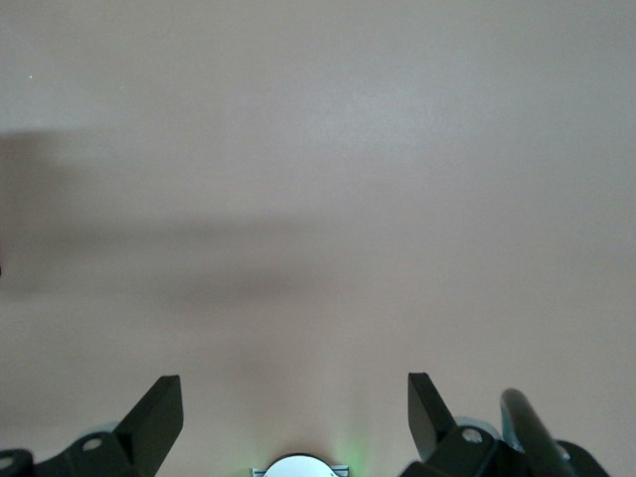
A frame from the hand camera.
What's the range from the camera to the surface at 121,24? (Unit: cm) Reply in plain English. The depth is 57.7 cm.
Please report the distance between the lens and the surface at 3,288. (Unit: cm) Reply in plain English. Roughly 65.8 cm.
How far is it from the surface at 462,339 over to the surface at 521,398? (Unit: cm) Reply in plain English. approx 52.3 cm
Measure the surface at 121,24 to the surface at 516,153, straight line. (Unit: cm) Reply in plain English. Close to 64.8 cm.
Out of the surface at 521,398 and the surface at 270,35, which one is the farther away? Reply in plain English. The surface at 270,35 is the more distant one.
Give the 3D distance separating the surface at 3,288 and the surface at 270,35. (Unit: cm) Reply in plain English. Straight line: 62.0 cm.
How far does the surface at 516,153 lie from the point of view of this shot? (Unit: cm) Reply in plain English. I'd say 62.0 cm.
